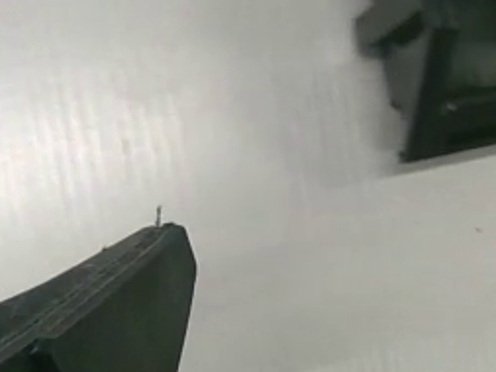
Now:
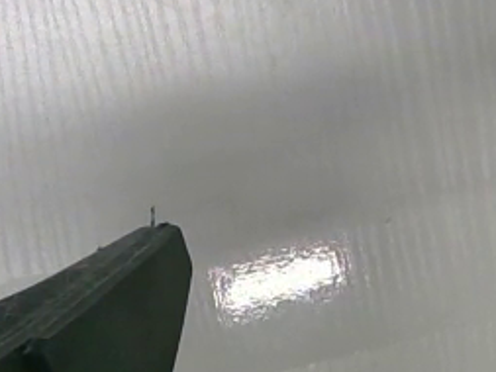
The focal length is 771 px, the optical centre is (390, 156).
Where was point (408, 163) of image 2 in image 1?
[242, 228]
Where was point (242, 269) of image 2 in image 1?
hidden
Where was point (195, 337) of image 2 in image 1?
out of view
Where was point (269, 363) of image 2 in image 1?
out of view
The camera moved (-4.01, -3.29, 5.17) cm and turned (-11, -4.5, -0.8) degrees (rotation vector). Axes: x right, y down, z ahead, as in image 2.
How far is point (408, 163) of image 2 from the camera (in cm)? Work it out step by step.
Same point in image 1: (242, 228)
Lens distortion: small
Corrected for the turn = (242, 228) rotated by (11, 4.5, 0.8) degrees = (304, 78)
Parallax in x = 304 - 408 = -104 px
Pixels from centre = 304 - 390 = -86 px
Depth = (focal length * move right - pixels from centre * move ahead) / parallax = (771 * (-4.01) - (-86) * 5.17) / (-104) = (-3091.71 - (-444.62)) / (-104) = -2647.09 / (-104) = 25.5 cm
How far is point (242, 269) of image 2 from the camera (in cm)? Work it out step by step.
Same point in image 1: hidden, so can't triangulate
Estimated depth ~ 24.1 cm
